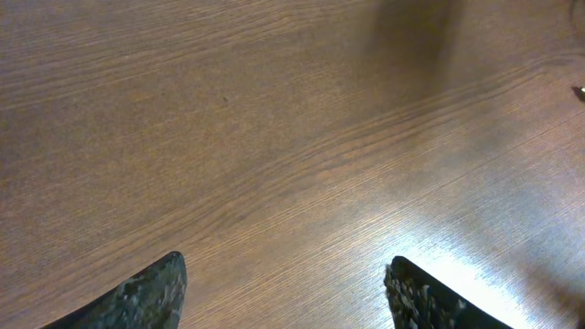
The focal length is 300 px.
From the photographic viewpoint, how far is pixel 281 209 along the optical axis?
0.298m

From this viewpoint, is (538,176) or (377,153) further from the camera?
(538,176)

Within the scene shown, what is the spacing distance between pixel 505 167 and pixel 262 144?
12.26 inches

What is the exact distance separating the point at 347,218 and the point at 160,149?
0.655 ft

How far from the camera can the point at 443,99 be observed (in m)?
0.372

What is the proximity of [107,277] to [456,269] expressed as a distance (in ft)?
1.165

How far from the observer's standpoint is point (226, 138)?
0.298 metres

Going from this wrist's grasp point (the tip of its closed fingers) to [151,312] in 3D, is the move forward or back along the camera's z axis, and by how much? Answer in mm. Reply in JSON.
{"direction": "back", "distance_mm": 20}

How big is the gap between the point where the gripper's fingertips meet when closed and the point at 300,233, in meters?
0.206

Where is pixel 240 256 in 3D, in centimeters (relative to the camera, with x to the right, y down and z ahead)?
(-5.0, 8.6, 28.1)

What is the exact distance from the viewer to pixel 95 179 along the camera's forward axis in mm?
263

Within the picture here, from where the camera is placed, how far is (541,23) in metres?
0.442

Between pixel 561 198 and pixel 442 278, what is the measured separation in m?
0.216

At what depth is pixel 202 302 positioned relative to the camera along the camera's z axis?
0.266m

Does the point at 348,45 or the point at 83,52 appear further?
the point at 348,45

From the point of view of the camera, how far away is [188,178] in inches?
11.12

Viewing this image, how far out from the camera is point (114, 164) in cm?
26.9

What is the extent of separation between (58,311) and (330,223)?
0.248 metres

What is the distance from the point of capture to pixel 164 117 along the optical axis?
28.7 centimetres

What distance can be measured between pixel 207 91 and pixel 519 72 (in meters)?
0.424

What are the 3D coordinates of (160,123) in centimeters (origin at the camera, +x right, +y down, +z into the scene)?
(-12.8, -4.0, 28.5)

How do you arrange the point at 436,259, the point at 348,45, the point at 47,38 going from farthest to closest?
the point at 348,45 > the point at 436,259 > the point at 47,38

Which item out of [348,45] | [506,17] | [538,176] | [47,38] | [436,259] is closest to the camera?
[47,38]

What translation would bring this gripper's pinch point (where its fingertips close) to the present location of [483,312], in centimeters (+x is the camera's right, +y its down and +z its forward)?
(4.1, -0.3, -3.4)

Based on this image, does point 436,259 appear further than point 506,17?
No

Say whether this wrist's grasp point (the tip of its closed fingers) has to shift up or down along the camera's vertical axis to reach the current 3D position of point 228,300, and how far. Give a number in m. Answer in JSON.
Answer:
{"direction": "down", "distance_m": 0.091}

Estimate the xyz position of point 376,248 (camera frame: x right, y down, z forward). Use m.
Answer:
(0.088, 0.088, 0.315)
